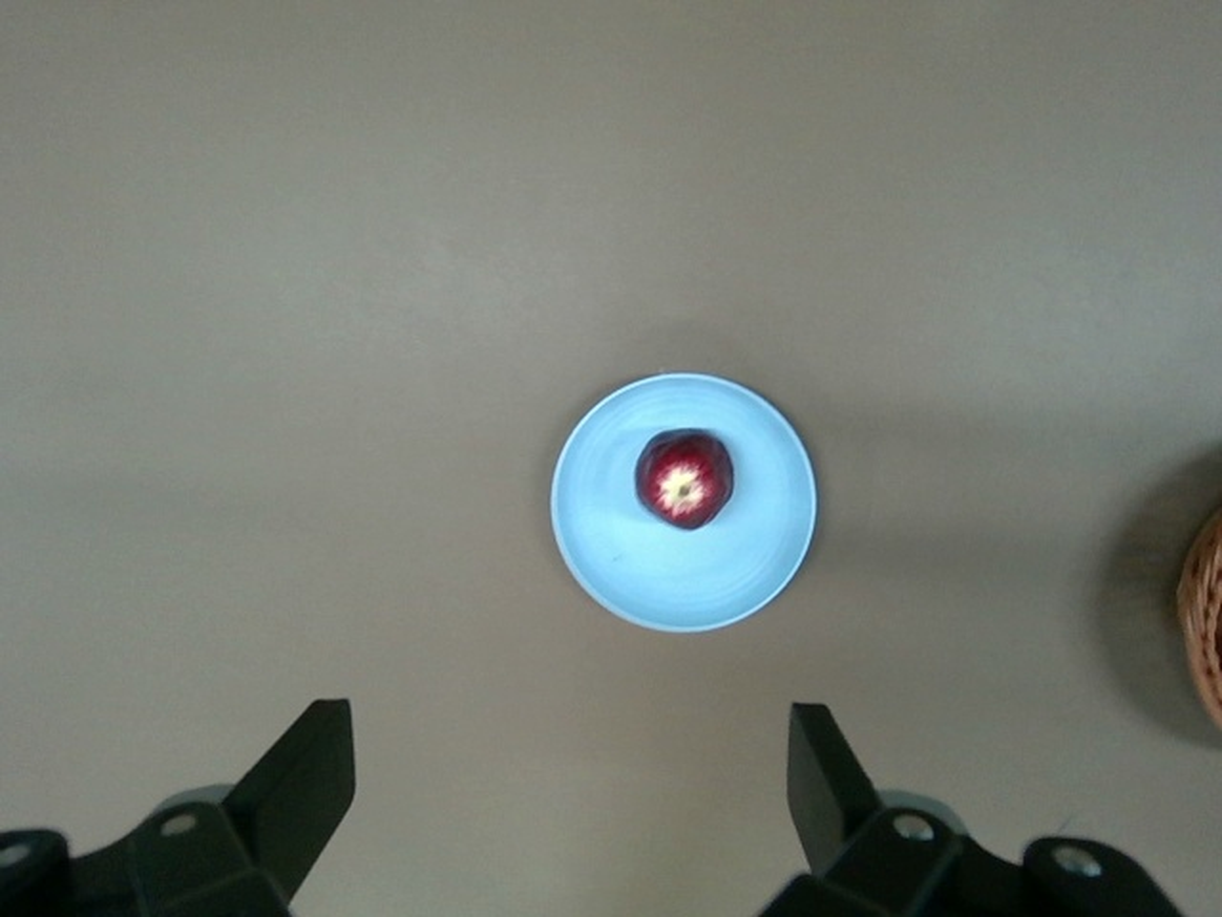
Question: which is wider irl, the small round dark red apple or the light blue plate near (x=669, y=577)?
Answer: The light blue plate.

Question: Across the image, toward the brown wicker basket near (x=1194, y=593), which way does the small round dark red apple need to go? Left or right?
Answer: Right.

Question: The light blue plate near (x=669, y=577) is the target. Which way does the brown wicker basket near (x=1194, y=593) have to move in the image to reach it, right or left?
Answer: Left.

